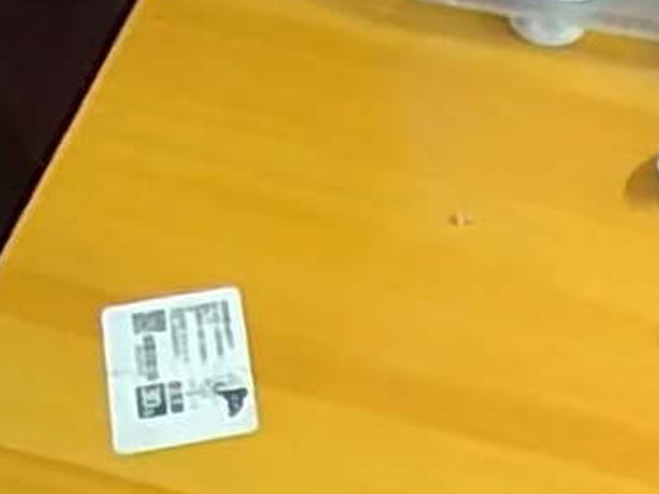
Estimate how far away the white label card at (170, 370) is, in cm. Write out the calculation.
Endpoints: (162, 296), (185, 446)
Real span ~ 5.4 cm
Span in the image = sqrt((185 - 162)**2 + (446 - 296)**2) = 152 px
Focal length ~ 1300 px
Distance from the camera = focal length * real span / span in the image = 1300 * 5.4 / 152 = 46.2 cm
